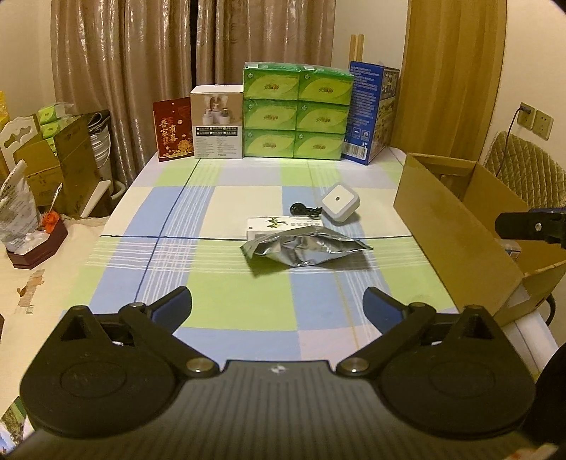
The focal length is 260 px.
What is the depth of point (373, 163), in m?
0.70
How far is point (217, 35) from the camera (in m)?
1.15
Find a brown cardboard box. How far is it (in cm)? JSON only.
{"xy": [449, 202], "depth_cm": 33.9}
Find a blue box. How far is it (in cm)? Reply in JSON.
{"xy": [374, 93], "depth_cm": 57.0}
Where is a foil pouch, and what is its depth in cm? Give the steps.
Pixel: (303, 246)
Endpoints: (245, 256), (352, 238)
Span in pixels = sqrt((352 - 245)^2 + (256 - 238)^2) = 109 px
Real span ≈ 15.0 cm
Depth = focal length * real span / span in pixels = 260 * 15.0 / 109 = 35.8 cm
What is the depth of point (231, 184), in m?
0.57
